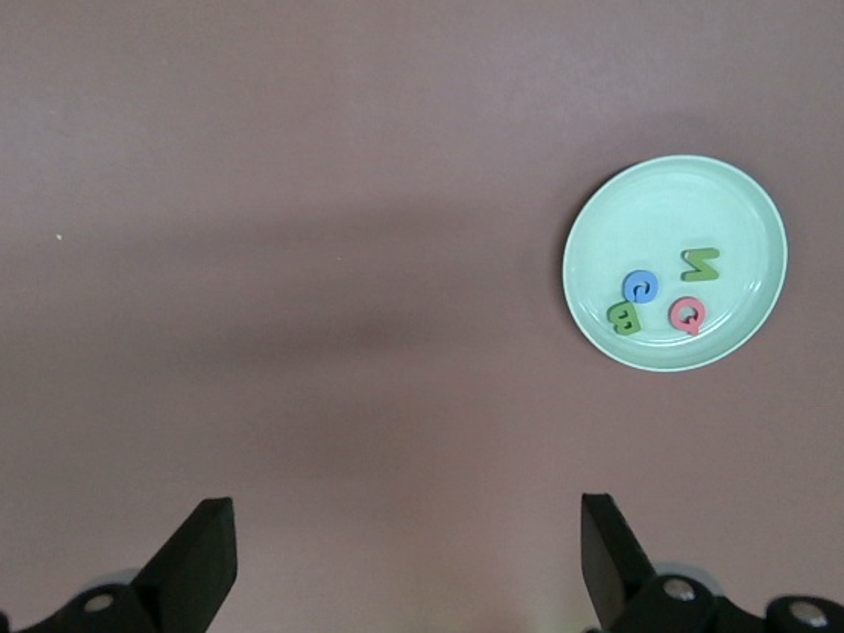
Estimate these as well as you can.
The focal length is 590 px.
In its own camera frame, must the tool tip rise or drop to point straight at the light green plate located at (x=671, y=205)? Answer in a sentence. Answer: Shift up.
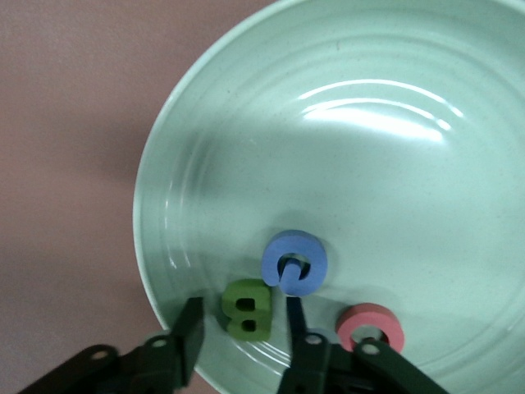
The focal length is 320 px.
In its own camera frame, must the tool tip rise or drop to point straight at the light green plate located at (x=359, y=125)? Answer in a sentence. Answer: Shift up.
